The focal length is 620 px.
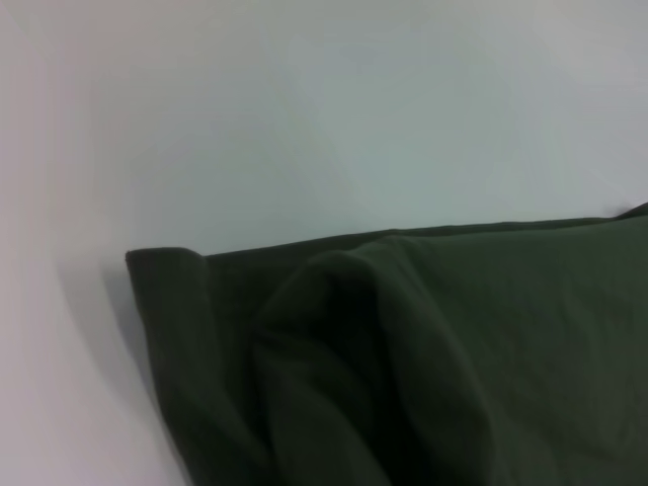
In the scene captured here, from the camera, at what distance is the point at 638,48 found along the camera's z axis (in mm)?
547

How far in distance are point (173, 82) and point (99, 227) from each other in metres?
0.087

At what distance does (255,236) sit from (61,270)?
2.98 inches

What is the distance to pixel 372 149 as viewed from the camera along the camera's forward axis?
1.033 ft

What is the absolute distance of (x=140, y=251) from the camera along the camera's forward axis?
0.709ft

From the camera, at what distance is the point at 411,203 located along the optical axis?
306 millimetres

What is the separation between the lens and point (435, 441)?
20.3 cm

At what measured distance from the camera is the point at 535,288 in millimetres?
270

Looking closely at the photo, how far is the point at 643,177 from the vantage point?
42.3cm

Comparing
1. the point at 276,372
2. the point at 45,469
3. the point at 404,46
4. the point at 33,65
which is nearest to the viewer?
the point at 45,469

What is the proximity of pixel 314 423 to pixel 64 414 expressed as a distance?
7.7 centimetres

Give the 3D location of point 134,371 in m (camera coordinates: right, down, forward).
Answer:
(-0.060, 0.041, 0.203)

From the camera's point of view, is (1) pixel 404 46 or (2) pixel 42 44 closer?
(2) pixel 42 44

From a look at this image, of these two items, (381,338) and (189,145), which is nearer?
(381,338)

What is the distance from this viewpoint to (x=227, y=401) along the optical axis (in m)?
0.206

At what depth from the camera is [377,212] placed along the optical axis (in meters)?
0.292

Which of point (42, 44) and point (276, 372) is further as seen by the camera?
point (42, 44)

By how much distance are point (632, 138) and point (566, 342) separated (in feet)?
0.829

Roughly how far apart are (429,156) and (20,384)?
0.746 feet

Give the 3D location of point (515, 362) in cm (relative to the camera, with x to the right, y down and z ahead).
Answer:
(7.8, 4.6, 24.6)

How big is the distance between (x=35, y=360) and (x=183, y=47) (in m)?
0.167

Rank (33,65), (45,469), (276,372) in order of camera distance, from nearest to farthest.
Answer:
(45,469) → (276,372) → (33,65)

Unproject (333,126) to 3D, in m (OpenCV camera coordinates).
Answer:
(0.008, -0.061, 0.311)
